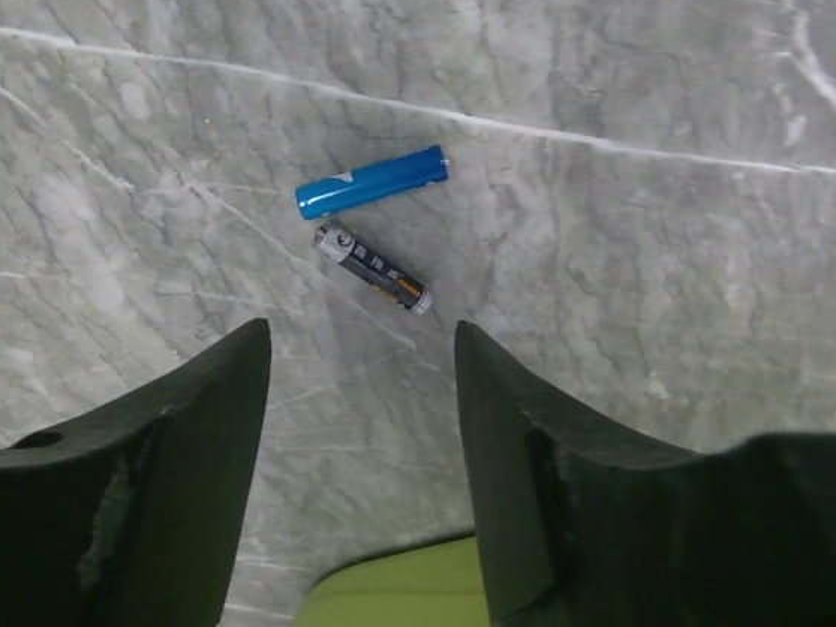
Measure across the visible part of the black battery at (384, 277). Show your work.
True span ≈ 4.3 cm
Endpoints: (318, 230), (427, 307)
Span in the image = √((427 − 318)² + (307 − 230)²) = 133 px
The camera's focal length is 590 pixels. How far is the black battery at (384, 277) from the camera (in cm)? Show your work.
Depth = focal length × true span ÷ span in the image = 590 × 4.3 ÷ 133 = 19.1 cm
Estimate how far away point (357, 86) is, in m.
0.157
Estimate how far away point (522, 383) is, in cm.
10.1
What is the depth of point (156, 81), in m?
0.154
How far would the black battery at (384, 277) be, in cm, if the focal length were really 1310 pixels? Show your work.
Depth = focal length × true span ÷ span in the image = 1310 × 4.3 ÷ 133 = 42.4 cm
